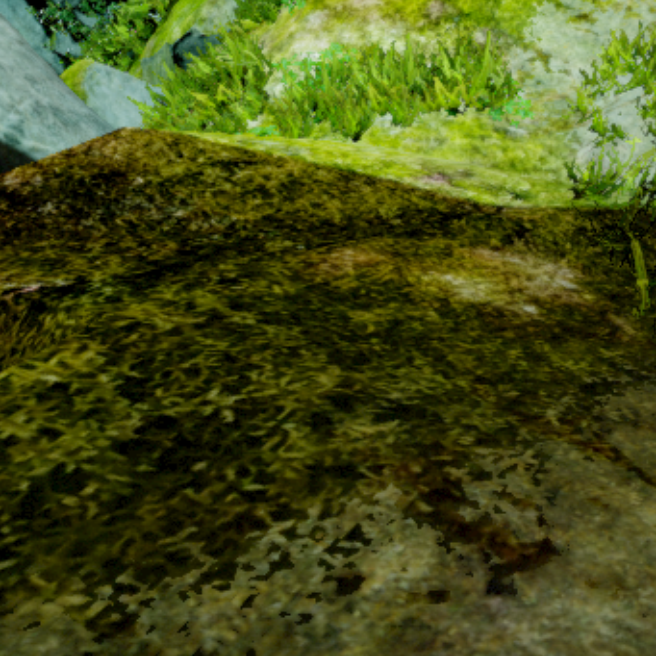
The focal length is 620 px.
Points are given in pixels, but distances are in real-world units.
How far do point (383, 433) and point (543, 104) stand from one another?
3302 millimetres

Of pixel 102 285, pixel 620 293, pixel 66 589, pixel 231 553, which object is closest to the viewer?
pixel 66 589

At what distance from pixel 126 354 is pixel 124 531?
385 millimetres

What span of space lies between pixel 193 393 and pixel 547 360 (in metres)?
1.01

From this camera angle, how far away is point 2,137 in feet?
11.9

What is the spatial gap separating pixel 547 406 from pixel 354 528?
0.65 metres

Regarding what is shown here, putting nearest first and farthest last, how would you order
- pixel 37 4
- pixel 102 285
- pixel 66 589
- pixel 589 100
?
1. pixel 66 589
2. pixel 102 285
3. pixel 589 100
4. pixel 37 4

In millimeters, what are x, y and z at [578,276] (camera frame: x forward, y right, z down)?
(2366, 945, -215)

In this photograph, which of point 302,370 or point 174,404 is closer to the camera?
point 174,404

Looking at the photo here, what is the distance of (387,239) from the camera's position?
215 cm

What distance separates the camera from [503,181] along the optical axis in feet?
10.2

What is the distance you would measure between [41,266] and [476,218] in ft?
5.37

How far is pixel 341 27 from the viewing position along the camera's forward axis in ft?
14.9

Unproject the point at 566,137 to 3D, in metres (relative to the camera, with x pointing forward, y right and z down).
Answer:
(3.64, 1.45, -1.17)

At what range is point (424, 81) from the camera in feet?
11.9

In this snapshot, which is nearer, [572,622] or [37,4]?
[572,622]

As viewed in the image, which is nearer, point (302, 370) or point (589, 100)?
point (302, 370)

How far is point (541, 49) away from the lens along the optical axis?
4132 mm

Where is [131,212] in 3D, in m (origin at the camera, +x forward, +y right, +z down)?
(2.12, -0.70, -0.42)

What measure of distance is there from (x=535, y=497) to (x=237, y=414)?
607mm

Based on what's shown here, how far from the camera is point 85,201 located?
6.95ft

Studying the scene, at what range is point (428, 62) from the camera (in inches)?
169

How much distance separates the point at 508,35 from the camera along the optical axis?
4220mm
